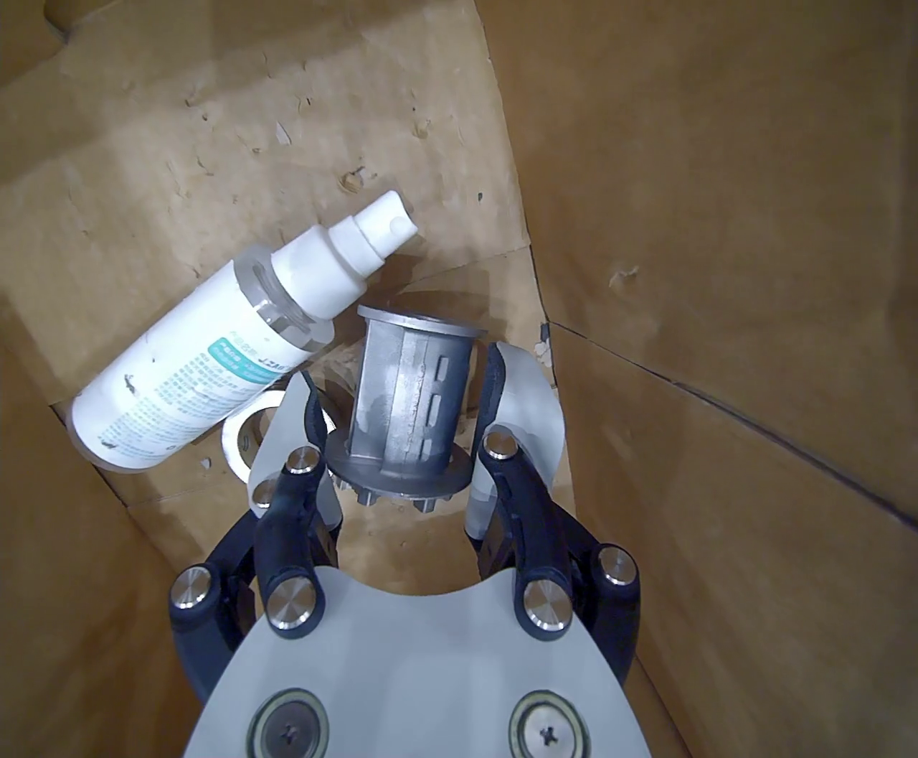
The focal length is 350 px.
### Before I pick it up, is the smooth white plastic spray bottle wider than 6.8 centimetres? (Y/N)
N

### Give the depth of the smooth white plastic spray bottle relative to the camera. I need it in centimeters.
10.5

